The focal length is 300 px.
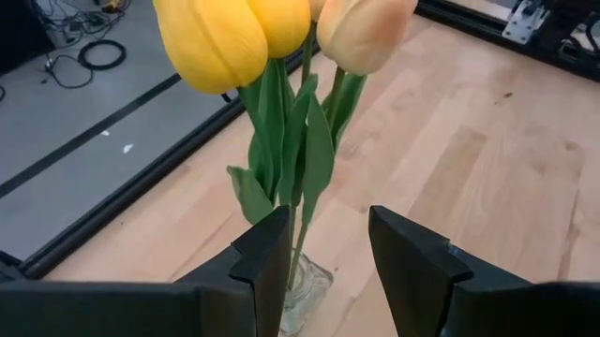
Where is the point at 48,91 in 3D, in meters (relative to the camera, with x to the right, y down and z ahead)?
(-1.502, -0.475, 1.773)

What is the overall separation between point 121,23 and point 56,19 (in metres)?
0.456

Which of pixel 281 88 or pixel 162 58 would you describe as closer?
pixel 281 88

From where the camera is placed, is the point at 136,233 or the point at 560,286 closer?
the point at 560,286

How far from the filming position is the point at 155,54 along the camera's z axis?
201.7 centimetres

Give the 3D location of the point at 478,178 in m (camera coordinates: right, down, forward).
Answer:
(0.264, 0.010, 0.452)

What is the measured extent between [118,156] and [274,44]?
168.5cm

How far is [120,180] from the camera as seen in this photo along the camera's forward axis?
144.3 centimetres

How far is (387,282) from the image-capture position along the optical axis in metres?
0.090

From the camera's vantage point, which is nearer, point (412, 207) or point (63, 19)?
point (412, 207)

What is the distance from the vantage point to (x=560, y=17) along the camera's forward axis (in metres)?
0.572

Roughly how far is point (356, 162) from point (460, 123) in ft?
0.685

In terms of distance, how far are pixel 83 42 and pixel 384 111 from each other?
237.9cm

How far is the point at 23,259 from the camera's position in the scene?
35.1 cm

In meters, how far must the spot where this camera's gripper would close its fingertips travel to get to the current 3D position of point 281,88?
0.063

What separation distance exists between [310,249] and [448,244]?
1.040ft

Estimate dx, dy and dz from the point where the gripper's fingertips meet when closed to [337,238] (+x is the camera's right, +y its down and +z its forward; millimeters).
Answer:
(35, 67, 280)

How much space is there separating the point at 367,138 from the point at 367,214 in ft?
0.451

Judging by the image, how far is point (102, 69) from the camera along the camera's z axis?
1.905 metres

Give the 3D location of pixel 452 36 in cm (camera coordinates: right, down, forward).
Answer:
(33.1, -29.7, 66.4)

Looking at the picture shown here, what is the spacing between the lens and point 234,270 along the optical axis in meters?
0.063

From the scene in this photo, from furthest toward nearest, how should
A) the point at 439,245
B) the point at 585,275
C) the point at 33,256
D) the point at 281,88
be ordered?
the point at 585,275 > the point at 33,256 > the point at 281,88 > the point at 439,245

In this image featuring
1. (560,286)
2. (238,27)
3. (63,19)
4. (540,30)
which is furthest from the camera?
(63,19)

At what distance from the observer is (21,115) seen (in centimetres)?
165.5

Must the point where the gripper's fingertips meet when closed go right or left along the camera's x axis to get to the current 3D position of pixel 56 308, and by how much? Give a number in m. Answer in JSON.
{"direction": "left", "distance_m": 0.039}

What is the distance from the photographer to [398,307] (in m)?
0.083

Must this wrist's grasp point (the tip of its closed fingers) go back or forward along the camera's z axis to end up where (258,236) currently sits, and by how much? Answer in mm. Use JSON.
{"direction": "back", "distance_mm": 30}
